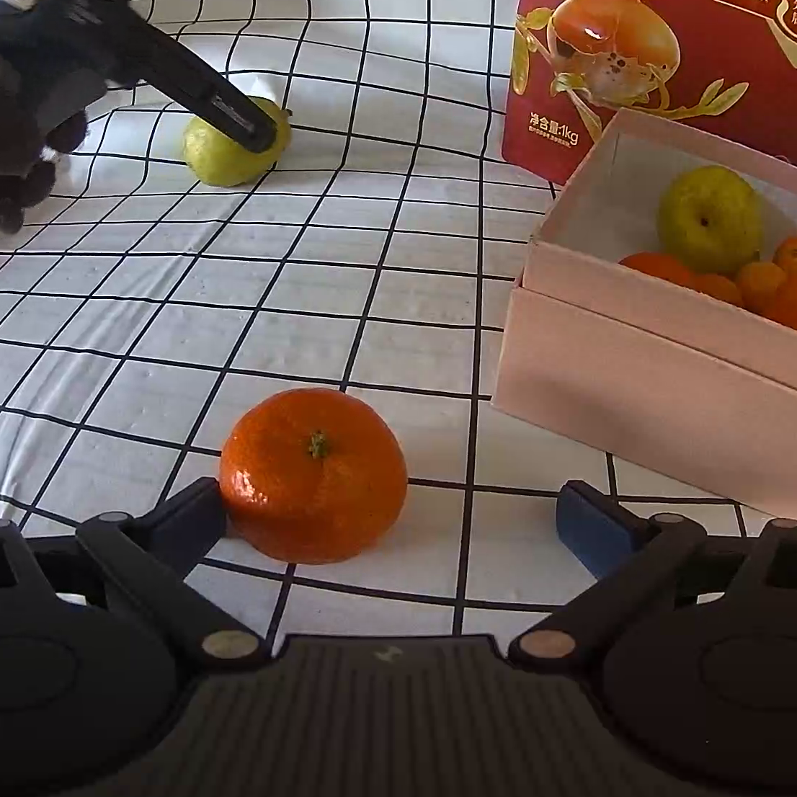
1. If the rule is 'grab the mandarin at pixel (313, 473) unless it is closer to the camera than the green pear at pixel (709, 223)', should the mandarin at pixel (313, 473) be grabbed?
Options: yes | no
no
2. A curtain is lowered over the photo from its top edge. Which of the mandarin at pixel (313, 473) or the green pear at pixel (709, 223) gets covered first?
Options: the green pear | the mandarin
the green pear
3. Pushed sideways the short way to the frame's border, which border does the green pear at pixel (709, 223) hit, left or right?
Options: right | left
right
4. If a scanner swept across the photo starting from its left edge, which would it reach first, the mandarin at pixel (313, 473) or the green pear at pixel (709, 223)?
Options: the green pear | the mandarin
the mandarin
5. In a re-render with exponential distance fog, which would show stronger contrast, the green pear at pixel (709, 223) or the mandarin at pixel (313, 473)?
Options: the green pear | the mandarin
the mandarin
